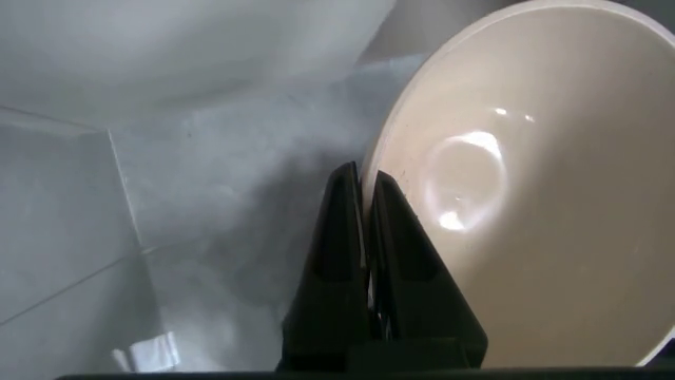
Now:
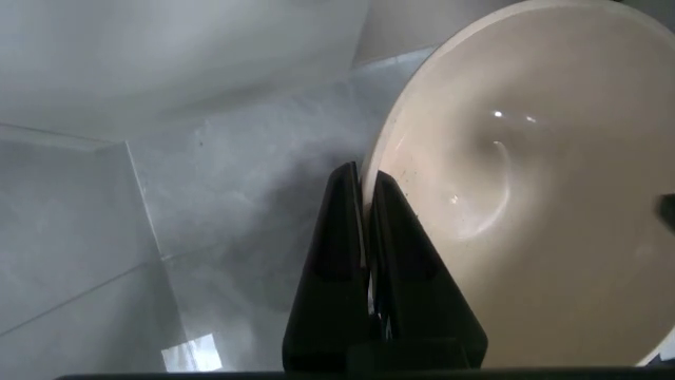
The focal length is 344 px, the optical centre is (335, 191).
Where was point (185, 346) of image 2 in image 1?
[164, 341]
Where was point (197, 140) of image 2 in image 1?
[185, 131]
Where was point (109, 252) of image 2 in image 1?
[91, 245]
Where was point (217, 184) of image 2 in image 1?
[205, 177]
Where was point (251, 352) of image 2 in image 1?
[234, 347]
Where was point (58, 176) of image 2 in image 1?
[41, 164]
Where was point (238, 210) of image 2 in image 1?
[226, 204]
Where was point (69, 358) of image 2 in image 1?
[53, 356]
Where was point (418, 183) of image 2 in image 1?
[474, 195]
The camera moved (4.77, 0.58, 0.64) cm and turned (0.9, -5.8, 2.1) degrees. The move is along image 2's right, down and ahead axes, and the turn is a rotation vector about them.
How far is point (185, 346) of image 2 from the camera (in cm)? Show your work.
Match in image 1: (164, 341)
Lens distortion: small
Corrected for the turn = (164, 341) rotated by (-0.9, 5.8, -2.1) degrees = (210, 346)
Disparity in x = 210 - 185 = 25 px
Pixels from centre = 210 - 335 = -125 px
Depth = (focal length × move right - pixels from centre × move ahead) / disparity = (344 × 4.77 - (-125) × 0.64) / 25 = (1640.88 - (-80)) / 25 = 1720.88 / 25 = 68.8 cm
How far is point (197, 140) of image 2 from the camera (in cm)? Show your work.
Match in image 1: (185, 131)
Lens distortion: small
Corrected for the turn = (185, 131) rotated by (-0.9, 5.8, -2.1) degrees = (223, 143)
Disparity in x = 223 - 197 = 26 px
Pixels from centre = 223 - 335 = -112 px
Depth = (focal length × move right - pixels from centre × move ahead) / disparity = (344 × 4.77 - (-112) × 0.64) / 26 = (1640.88 - (-71.68)) / 26 = 1712.56 / 26 = 65.9 cm
